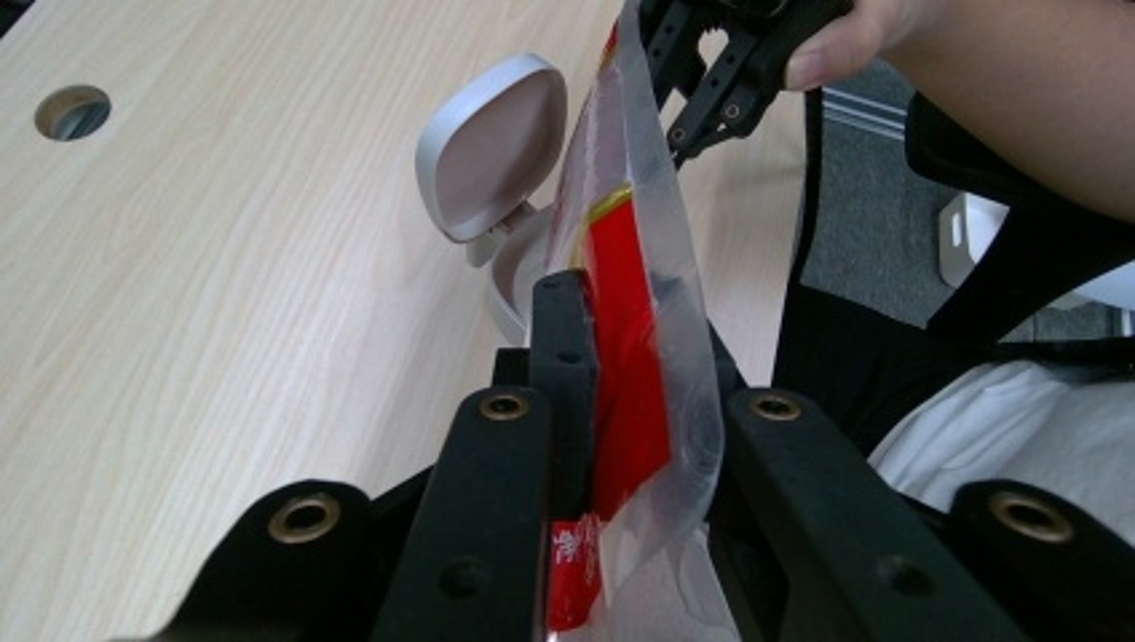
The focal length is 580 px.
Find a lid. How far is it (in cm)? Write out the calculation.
Pixel: (491, 140)
Opposite edges: (428, 209), (561, 77)
Size in the image = sqrt((561 - 428)^2 + (209 - 77)^2) = 187 px
Real size: about 7.5 cm
Distance = focal length * real size / size in the image = 580 * 7.5 / 187 = 23.3 cm
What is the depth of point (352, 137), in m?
0.414
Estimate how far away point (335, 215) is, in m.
0.390
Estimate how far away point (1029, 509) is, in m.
0.062
